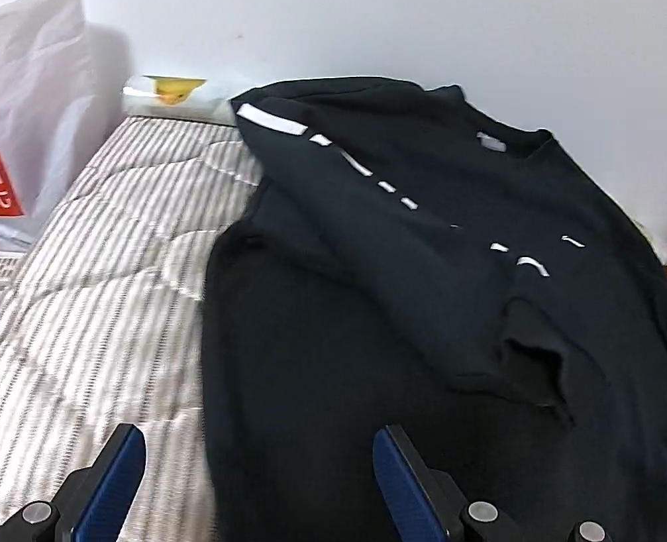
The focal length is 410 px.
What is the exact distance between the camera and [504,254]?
0.351 metres

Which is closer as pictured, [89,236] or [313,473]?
[313,473]

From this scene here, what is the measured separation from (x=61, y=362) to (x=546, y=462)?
288 mm

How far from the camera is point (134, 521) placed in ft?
0.452

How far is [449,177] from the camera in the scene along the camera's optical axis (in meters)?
0.435

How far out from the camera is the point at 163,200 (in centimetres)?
29.8

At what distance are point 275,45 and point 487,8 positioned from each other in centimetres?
25.7

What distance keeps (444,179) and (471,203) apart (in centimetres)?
3.9

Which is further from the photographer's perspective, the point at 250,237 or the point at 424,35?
the point at 424,35

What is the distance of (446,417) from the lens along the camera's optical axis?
0.689ft

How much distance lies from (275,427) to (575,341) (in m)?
0.262

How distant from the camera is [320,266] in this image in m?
0.256

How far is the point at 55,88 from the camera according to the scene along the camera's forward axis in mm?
320

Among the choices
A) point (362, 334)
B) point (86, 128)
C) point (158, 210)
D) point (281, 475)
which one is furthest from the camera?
point (86, 128)

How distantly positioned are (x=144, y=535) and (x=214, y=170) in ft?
0.962

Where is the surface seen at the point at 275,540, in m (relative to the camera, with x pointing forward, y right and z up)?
(0.143, -0.021, -0.112)

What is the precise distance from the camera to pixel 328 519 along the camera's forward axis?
15.3 cm

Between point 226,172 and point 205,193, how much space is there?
0.139 ft

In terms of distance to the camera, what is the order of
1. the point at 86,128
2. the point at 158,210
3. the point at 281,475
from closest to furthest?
the point at 281,475 → the point at 158,210 → the point at 86,128

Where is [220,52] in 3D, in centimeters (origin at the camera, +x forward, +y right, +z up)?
(40.6, -11.6, 25.2)

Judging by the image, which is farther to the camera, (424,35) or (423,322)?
(424,35)

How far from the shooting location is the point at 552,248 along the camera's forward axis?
1.341 feet

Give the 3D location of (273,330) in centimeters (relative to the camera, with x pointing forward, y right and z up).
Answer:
(21.7, -3.2, -3.2)
